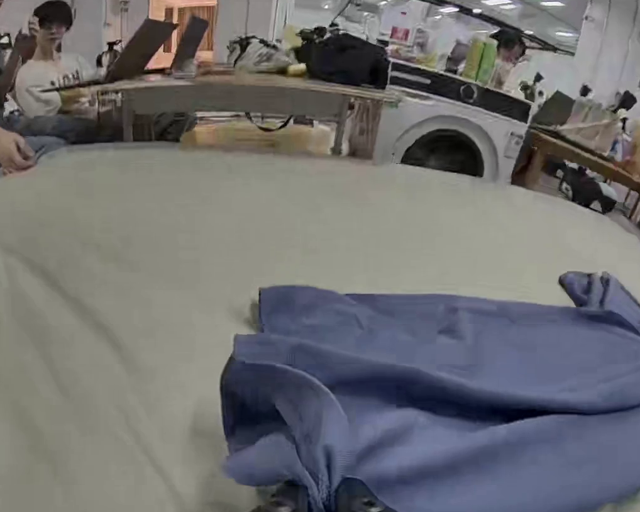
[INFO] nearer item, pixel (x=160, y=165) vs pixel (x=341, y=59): pixel (x=160, y=165)
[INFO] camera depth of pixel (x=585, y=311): 39.1 cm
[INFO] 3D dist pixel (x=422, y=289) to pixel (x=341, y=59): 91.7 cm
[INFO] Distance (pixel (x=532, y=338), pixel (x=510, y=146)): 117.5 cm
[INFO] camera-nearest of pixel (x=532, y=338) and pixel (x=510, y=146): pixel (x=532, y=338)
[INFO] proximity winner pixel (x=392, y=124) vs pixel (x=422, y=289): pixel (x=422, y=289)
